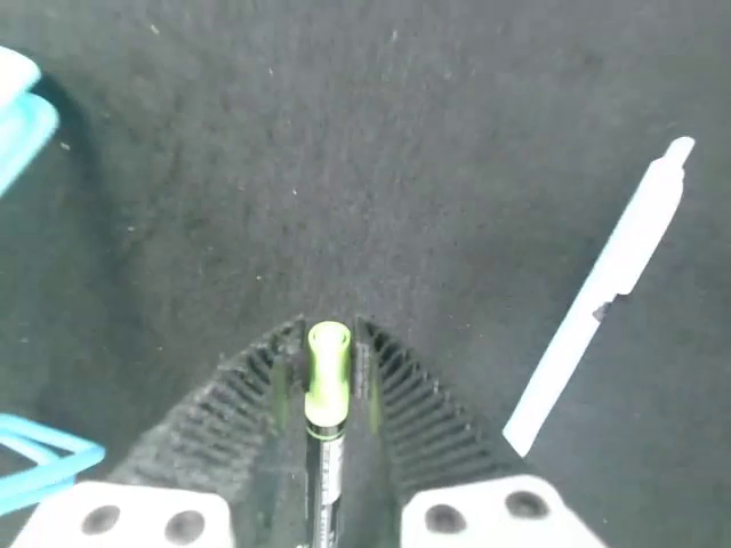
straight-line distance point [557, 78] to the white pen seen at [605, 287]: 7.8 cm
